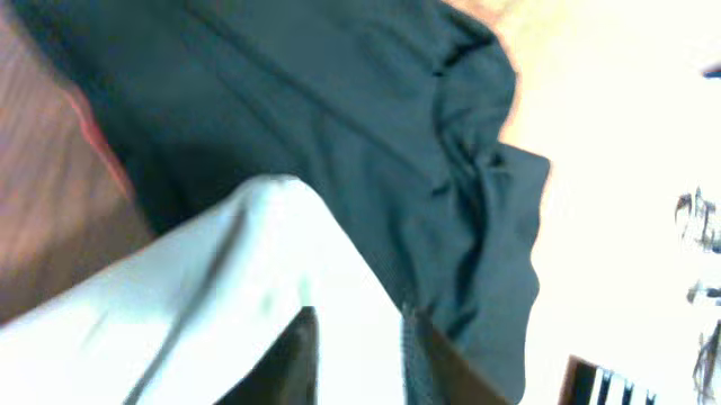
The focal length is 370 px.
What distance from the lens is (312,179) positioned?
0.923ft

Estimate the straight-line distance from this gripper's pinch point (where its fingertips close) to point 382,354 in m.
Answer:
0.18

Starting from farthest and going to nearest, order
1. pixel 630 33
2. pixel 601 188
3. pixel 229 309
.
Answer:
1. pixel 630 33
2. pixel 601 188
3. pixel 229 309

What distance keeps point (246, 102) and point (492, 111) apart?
0.19 metres

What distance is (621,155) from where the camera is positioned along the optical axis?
344mm

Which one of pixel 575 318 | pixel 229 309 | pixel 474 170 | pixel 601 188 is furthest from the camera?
pixel 601 188

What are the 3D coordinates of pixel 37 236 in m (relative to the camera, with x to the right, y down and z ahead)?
(-0.227, 0.026, 0.258)

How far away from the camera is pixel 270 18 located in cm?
29.2

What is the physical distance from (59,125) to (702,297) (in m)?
0.56

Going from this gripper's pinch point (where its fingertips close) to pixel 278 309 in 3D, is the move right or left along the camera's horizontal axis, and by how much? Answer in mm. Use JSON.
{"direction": "left", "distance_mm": 54}

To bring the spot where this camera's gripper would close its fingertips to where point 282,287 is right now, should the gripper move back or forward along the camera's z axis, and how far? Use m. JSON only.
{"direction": "forward", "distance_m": 0.162}

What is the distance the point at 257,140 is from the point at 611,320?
0.33m

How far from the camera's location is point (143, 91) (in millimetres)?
274

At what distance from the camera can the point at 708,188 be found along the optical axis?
1.144ft

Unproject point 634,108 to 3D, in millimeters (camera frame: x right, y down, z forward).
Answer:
(273, -91, 356)

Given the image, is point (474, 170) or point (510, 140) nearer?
point (474, 170)

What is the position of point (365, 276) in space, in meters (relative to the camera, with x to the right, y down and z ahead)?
(0.006, 0.056, 0.272)

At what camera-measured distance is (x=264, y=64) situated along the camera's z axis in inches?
11.31

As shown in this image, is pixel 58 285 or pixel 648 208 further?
pixel 648 208

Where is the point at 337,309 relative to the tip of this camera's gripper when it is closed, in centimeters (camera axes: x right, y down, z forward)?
(-1.4, 4.3, 16.7)

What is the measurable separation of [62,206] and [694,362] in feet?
1.73

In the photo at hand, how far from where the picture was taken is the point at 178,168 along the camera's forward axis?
0.27m

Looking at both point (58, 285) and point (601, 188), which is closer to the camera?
point (58, 285)

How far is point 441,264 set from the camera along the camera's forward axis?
0.28 m

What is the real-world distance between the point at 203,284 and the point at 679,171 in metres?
0.44

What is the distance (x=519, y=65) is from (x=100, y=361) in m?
0.41

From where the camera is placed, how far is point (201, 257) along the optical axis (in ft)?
0.82
